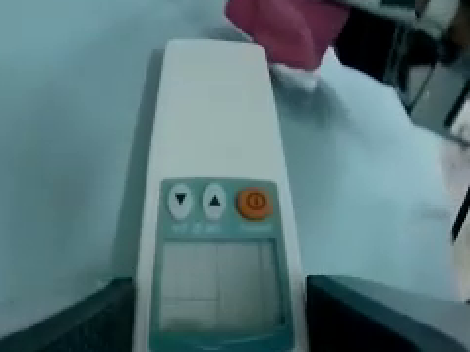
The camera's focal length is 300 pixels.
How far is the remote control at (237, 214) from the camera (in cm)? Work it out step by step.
Actual size ≈ 5.1 cm
Opposite edges: (140, 214), (293, 214)
Size in pixels = 293 - 140 = 153 px
Distance = focal length * actual size / size in pixels = 300 * 5.1 / 153 = 10.0 cm
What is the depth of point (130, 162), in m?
0.12
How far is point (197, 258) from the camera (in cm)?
8.9
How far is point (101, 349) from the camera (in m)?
0.06
